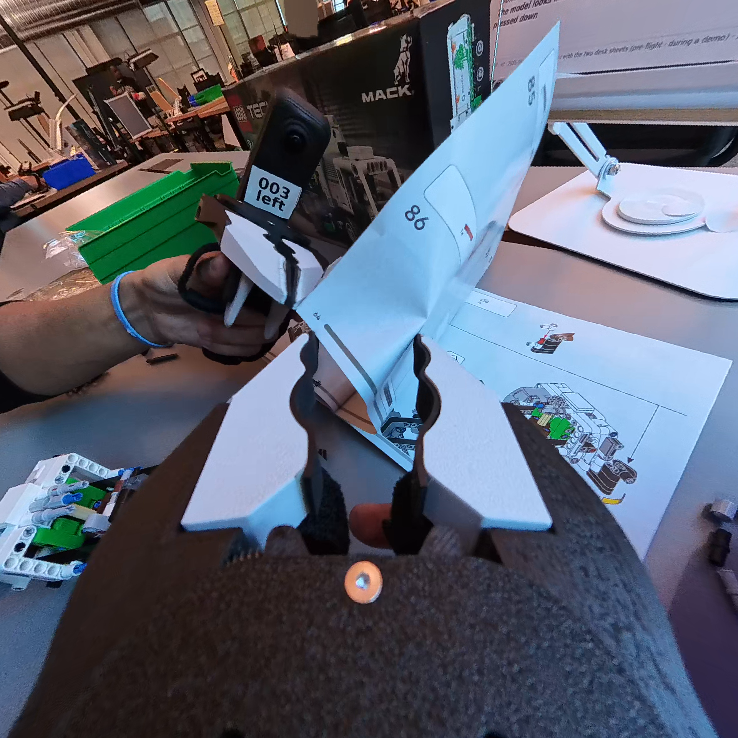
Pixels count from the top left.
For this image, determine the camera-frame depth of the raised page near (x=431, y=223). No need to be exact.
Estimated at 13 centimeters.
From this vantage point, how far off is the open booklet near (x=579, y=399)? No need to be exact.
Maybe 20 centimeters.
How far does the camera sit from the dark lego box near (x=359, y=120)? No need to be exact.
The dark lego box near (x=359, y=120) sits about 27 centimeters away.
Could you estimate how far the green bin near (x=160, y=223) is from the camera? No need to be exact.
About 51 centimeters from the camera.
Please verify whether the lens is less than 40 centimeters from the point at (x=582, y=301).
yes
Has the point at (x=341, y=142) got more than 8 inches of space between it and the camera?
yes
